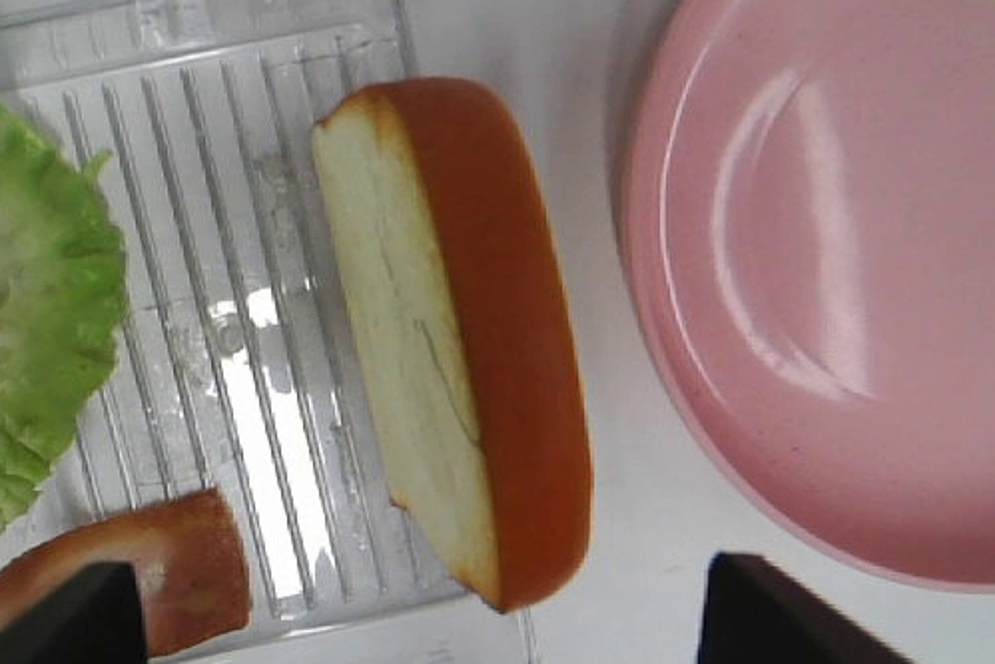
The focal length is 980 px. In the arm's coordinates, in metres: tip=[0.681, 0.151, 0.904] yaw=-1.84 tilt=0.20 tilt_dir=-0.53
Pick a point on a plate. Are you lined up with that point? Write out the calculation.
Plate: at (842, 192)
Where the gripper would land: (380, 404)
Error right in the picture ≈ 0.133 m
Error up in the picture ≈ 0.058 m
Picture right, in the arm's axes = (cos(yaw), sin(yaw)) = (cos(-1.84), sin(-1.84)) = (-0.266, -0.964)
Picture up, in the arm's axes = (-sin(yaw), cos(yaw)) = (0.964, -0.266)
Move = error right × picture right + error up × picture up = 0.133 × (-0.266, -0.964) + 0.058 × (0.964, -0.266) = (0.021, -0.144) m
Target = tip + move = (0.681, 0.151) + (0.021, -0.144) = (0.702, 0.007) m
Length of the move = √(0.021² + (-0.144)²) = 0.146 m
Lined up (within 0.02 m)? 0.146 ≥ 0.02, so no
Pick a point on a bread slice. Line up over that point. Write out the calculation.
Bread slice: at (499, 403)
Where the gripper would land: (380, 404)
Error right in the picture ≈ 0.015 m
Error up in the picture ≈ 0.022 m
Picture right, in the arm's axes = (cos(yaw), sin(yaw)) = (cos(-1.84), sin(-1.84)) = (-0.266, -0.964)
Picture up, in the arm's axes = (-sin(yaw), cos(yaw)) = (0.964, -0.266)
Move = error right × picture right + error up × picture up = 0.015 × (-0.266, -0.964) + 0.022 × (0.964, -0.266) = (0.017, -0.020) m
Target = tip + move = (0.681, 0.151) + (0.017, -0.020) = (0.698, 0.131) m
Length of the move = √(0.017² + (-0.020)²) = 0.026 m
Lined up already (within 0.02 m)? 0.026 ≥ 0.02, so no
